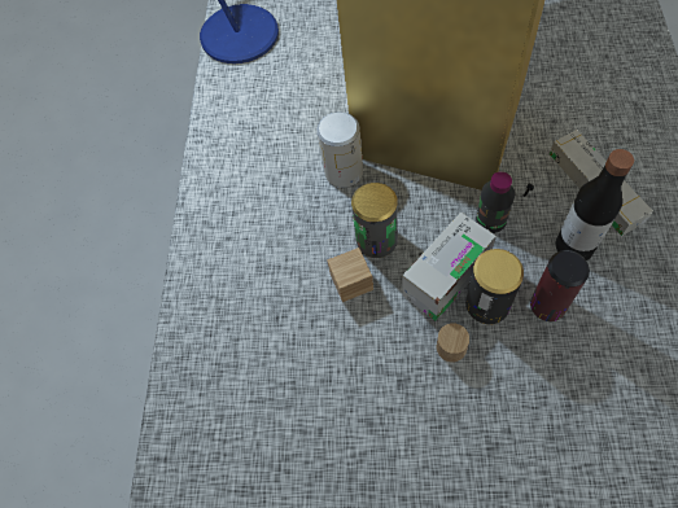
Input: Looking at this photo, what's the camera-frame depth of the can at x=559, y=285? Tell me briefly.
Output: It's about 0.788 meters away.
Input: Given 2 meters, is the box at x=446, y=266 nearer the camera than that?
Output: yep
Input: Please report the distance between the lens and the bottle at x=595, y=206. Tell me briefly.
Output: Looks like 0.805 meters.
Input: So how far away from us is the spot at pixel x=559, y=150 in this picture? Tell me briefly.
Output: Around 0.995 meters.
